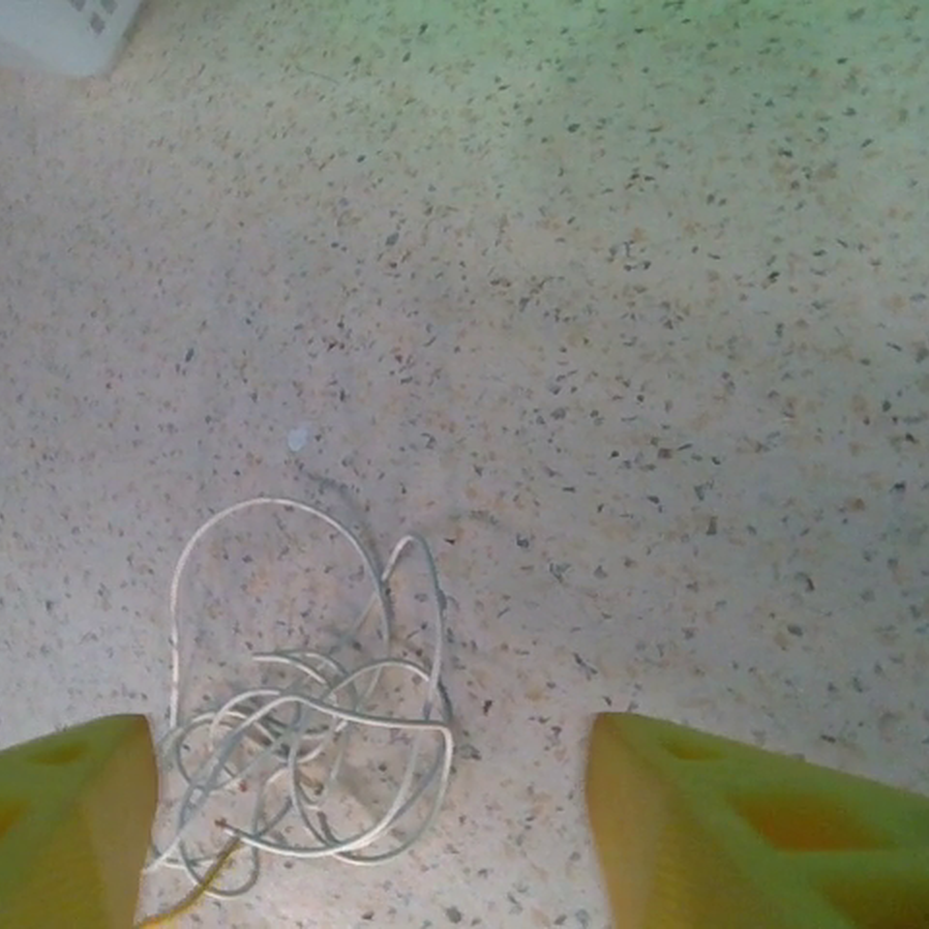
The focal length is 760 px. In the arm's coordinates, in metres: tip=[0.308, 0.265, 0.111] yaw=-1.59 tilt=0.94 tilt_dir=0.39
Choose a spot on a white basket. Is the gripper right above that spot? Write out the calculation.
White basket: at (70, 37)
Where the gripper would land: (575, 758)
Error right in the image: about -0.179 m
Error up in the image: about 0.300 m
Image right, in the arm's axes = (cos(yaw), sin(yaw)) = (cos(-1.59), sin(-1.59)) = (-0.019, -1.000)
Image up, in the arm's axes = (-sin(yaw), cos(yaw)) = (1.000, -0.019)
Move = error right * image right + error up * image up = -0.179 * (-0.019, -1.000) + 0.300 * (1.000, -0.019) = (0.303, 0.173) m
Target = tip + move = (0.308, 0.265) + (0.303, 0.173) = (0.611, 0.438) m
Distance to move = sqrt(0.303^2 + 0.173^2) = 0.349 m
Lined up (within 0.02 m)? 0.349 >= 0.02, so no
